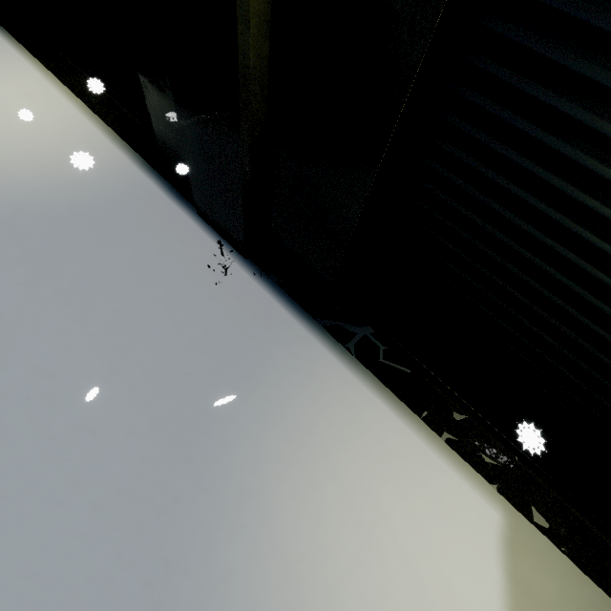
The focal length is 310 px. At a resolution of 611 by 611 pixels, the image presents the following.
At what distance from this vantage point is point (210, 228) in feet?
12.2

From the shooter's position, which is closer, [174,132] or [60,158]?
[174,132]

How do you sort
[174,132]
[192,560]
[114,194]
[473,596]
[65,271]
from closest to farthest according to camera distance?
[192,560]
[473,596]
[65,271]
[174,132]
[114,194]

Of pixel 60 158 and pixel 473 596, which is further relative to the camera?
pixel 60 158

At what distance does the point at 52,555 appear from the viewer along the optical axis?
2.08 metres

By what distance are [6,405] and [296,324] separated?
2.52 m

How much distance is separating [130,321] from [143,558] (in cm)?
191

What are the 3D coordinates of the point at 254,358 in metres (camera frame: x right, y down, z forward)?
(-0.50, 0.52, 2.97)

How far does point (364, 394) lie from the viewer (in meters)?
2.97

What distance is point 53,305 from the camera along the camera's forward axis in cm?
293

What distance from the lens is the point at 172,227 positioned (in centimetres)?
361

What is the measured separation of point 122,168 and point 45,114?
1.56 m

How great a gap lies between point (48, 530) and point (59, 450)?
1.70ft

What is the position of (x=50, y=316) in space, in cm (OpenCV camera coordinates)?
(-240, 10, 288)

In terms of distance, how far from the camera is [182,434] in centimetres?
256

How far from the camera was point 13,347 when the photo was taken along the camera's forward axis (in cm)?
269

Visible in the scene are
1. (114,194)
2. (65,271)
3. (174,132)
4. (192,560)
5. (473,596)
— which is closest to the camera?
(192,560)

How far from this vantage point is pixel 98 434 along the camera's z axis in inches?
97.2

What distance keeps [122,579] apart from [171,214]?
3.42 m

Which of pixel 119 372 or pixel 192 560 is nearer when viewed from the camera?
pixel 192 560

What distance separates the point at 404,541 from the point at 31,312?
3833mm

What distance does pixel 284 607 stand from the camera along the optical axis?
6.96ft

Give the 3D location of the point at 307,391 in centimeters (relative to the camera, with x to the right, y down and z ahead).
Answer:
(2, 82, 289)
